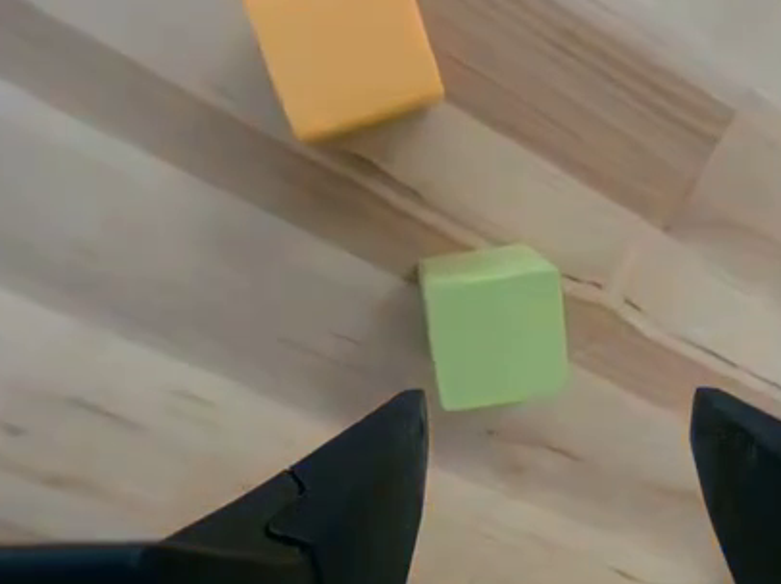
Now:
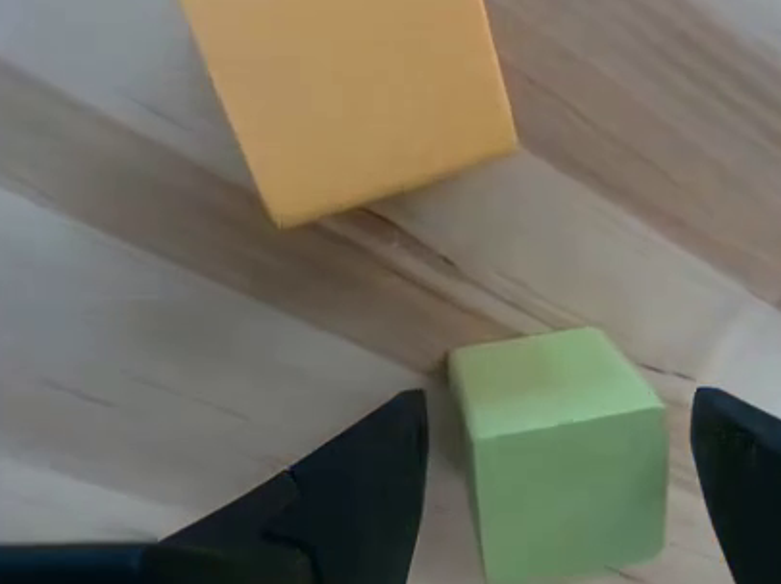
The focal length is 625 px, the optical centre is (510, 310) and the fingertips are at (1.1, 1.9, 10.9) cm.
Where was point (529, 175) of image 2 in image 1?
[467, 132]
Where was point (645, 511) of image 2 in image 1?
[550, 347]
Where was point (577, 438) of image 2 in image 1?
[498, 291]
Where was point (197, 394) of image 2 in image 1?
[242, 289]
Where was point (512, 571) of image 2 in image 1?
[458, 392]
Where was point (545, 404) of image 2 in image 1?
[479, 272]
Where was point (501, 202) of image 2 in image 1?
[449, 150]
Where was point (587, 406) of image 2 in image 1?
[506, 271]
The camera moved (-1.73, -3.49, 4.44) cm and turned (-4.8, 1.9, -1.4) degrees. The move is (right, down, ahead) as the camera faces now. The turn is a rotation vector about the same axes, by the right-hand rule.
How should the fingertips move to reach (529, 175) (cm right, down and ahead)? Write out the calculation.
Same point in image 1: (467, 132)
Lens distortion: small
Corrected for the turn = (467, 132) rotated by (4.8, -1.9, 1.4) degrees = (450, 72)
Shift in y = 72 − 175 = -103 px
Pixels from centre = 72 − 310 = -238 px
Depth = (focal length × move down − pixels from centre × move ahead) ÷ shift = (625 × (-3.49) − (-238) × 4.44) ÷ (-103) = (-2181.25 − (-1056.72)) ÷ (-103) = -1124.53 ÷ (-103) = 10.9 cm
Right of the camera = (x − centre x) × depth ÷ focal length = (529 − 510) × 10.9 ÷ 625 = 0.3 cm
Down from the camera = (y − centre y) × depth ÷ focal length = (175 − 310) × 10.9 ÷ 625 = -2.4 cm
From the fingertips = (right, down, depth) − fingertips = (0.3, -2.4, 10.9) − (1.1, 1.9, 10.9) = (-0.8, -4.3, 0.0) cm
Would the fingertips close on that exact spot? no
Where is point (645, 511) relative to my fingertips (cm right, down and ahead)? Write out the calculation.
Same point in image 1: (550, 347)
Lens distortion: small
Corrected for the turn = (550, 347) rotated by (4.8, -1.9, 1.4) degrees = (529, 295)
Shift in y = 295 − 511 = -216 px
Pixels from centre = 295 − 310 = -15 px
Depth = (focal length × move down − pixels from centre × move ahead) ÷ shift = (625 × (-3.49) − (-15) × 4.44) ÷ (-216) = (-2181.25 − (-66.6)) ÷ (-216) = -2114.65 ÷ (-216) = 9.8 cm
Right of the camera = (x − centre x) × depth ÷ focal length = (645 − 510) × 9.8 ÷ 625 = 2.1 cm
Down from the camera = (y − centre y) × depth ÷ focal length = (511 − 310) × 9.8 ÷ 625 = 3.2 cm
From the fingertips = (right, down, depth) − fingertips = (2.1, 3.2, 9.8) − (1.1, 1.9, 10.9) = (1.0, 1.3, -1.1) cm
Would the fingertips close on that exact spot? yes
